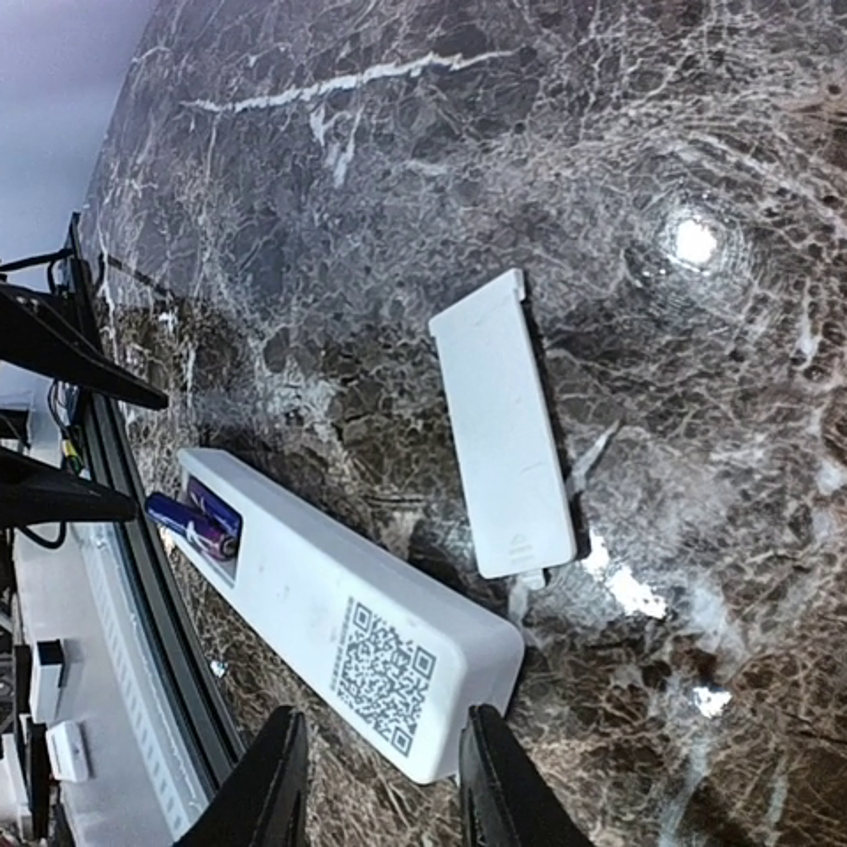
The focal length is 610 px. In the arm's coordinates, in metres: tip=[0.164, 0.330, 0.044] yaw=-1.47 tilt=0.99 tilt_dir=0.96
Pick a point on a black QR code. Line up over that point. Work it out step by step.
Black QR code: pixel (383, 671)
Going straight down, the gripper lands at: (448, 711)
Offset right in the picture ≈ -0.019 m
Offset up in the picture ≈ 0.004 m
Picture right, in the arm's axes = (cos(yaw), sin(yaw)) = (cos(-1.47), sin(-1.47)) = (0.101, -0.995)
Picture up, in the arm's axes = (-sin(yaw), cos(yaw)) = (0.995, 0.101)
Move = offset right * picture right + offset up * picture up = -0.019 * (0.101, -0.995) + 0.004 * (0.995, 0.101) = (0.002, 0.019) m
Target = tip + move = (0.164, 0.330) + (0.002, 0.019) = (0.166, 0.349) m
Distance to move = sqrt(0.002^2 + 0.019^2) = 0.019 m
Lined up already (within 0.02 m)? 0.019 < 0.02, so yes
